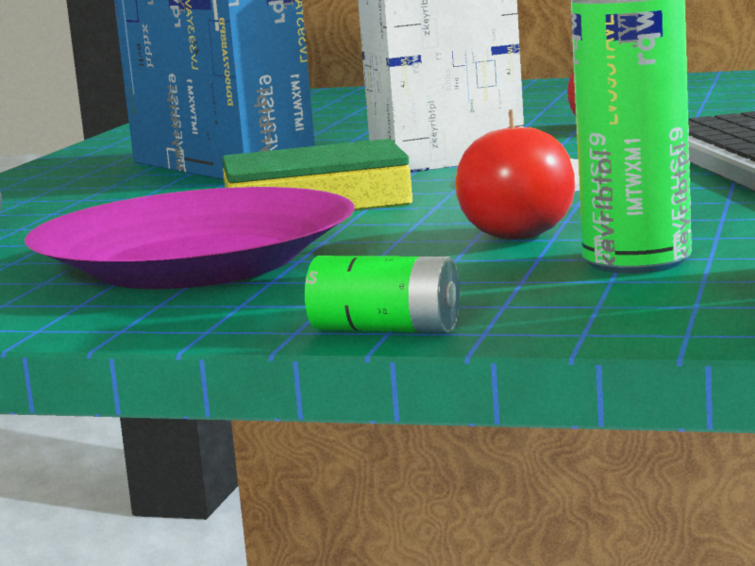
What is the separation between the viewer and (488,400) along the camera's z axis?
2.052ft

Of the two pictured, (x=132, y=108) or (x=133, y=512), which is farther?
(x=133, y=512)

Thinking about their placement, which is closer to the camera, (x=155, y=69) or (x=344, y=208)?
(x=344, y=208)

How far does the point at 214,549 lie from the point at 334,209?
1435 millimetres

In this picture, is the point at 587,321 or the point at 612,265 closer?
the point at 587,321

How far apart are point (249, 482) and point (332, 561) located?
0.408 ft

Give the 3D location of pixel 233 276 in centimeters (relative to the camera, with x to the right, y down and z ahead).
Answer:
(-7.3, -0.3, 77.4)

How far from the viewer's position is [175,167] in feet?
3.654

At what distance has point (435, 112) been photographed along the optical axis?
1.029 metres

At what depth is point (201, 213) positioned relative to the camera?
888mm

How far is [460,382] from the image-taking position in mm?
627

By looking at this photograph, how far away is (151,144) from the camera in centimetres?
113.5

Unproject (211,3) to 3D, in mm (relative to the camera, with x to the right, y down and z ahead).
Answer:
(-111, -188, 1025)

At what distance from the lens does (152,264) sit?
741mm

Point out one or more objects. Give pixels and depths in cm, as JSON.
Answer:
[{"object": "battery", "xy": [382, 293], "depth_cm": 65.1}]

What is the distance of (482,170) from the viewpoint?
2.605ft

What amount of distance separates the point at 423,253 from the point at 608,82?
150 mm

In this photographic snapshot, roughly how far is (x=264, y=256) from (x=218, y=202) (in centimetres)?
14.1
